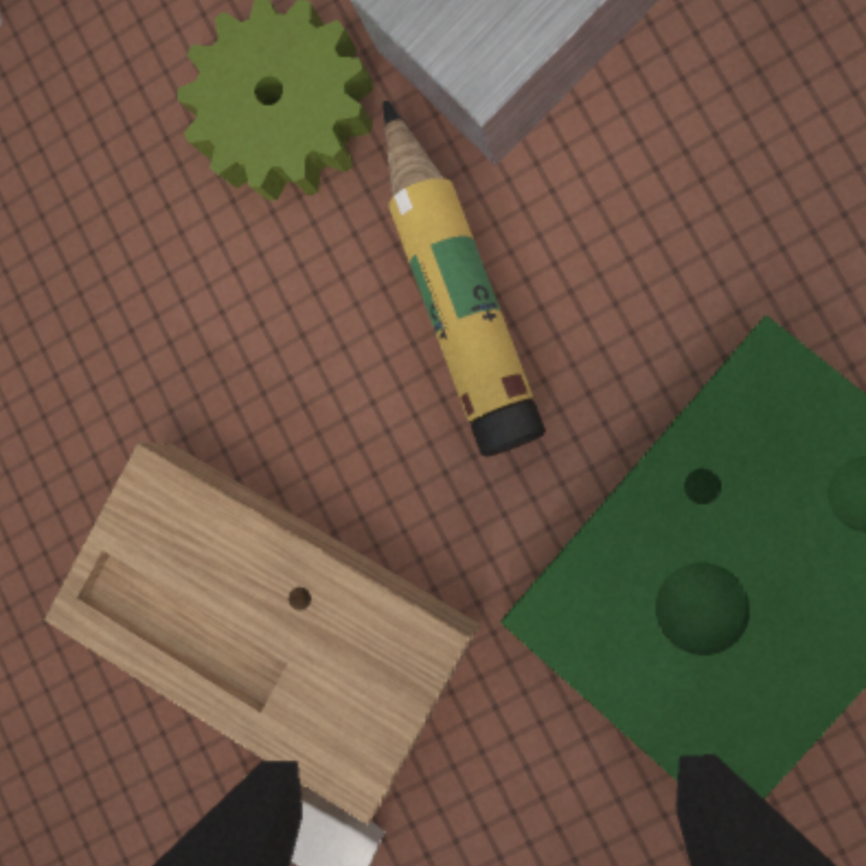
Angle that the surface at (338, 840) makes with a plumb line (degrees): 90
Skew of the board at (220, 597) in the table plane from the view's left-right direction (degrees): 29
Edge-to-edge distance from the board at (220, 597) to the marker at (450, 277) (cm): 4.1
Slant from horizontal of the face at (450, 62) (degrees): 0
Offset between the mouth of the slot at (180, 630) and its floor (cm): 0.5
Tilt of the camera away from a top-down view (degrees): 12
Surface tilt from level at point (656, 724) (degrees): 0
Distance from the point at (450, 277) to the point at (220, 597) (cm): 10.3
